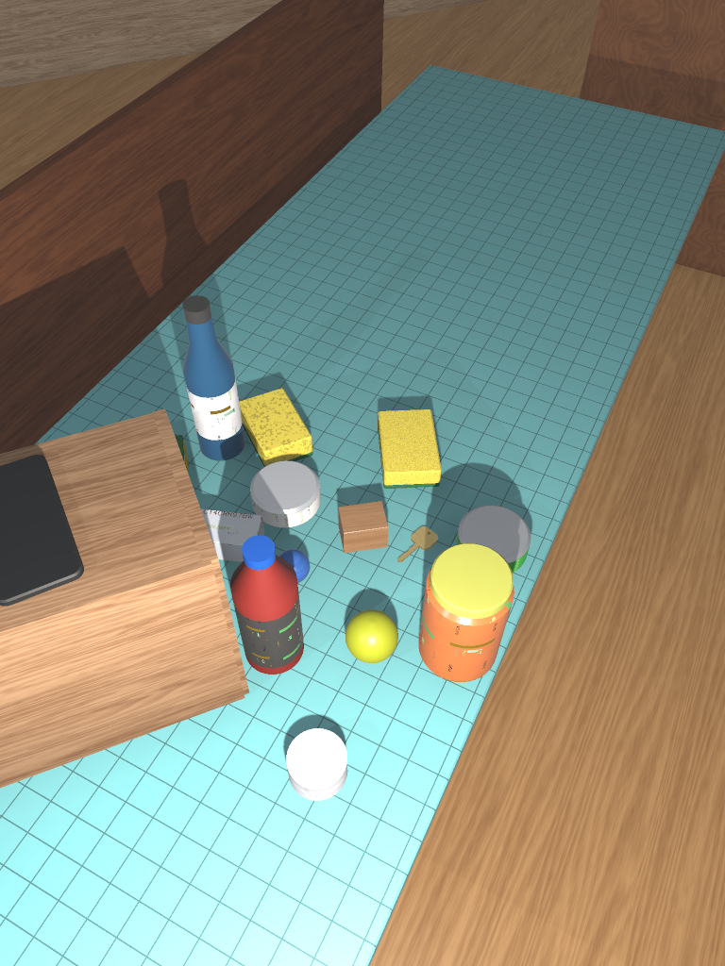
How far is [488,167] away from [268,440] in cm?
82.3

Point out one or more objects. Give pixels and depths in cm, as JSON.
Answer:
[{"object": "sponge", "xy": [276, 427], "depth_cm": 103.4}, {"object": "jar", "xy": [464, 611], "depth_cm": 74.1}]

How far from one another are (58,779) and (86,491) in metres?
0.304

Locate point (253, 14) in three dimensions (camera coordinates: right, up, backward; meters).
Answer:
(-0.477, 2.050, -3.496)

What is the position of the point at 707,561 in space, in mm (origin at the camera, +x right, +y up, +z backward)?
(787, -180, -1822)

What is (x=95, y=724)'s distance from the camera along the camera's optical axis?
0.759 metres

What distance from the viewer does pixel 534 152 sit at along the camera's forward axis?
155.8cm

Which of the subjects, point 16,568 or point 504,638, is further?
point 504,638

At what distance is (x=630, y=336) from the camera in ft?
3.975

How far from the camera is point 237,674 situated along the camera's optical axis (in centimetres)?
79.3

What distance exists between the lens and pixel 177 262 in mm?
1416

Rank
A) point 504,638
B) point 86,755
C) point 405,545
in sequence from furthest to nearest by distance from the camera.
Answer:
point 405,545 > point 504,638 > point 86,755

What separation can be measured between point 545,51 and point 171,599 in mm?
3651

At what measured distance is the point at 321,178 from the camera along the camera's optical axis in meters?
1.490

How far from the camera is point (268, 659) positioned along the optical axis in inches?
32.61

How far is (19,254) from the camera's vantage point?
108.4 cm

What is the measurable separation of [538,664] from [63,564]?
122.8 cm

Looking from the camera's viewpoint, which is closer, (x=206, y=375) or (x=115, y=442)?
(x=115, y=442)
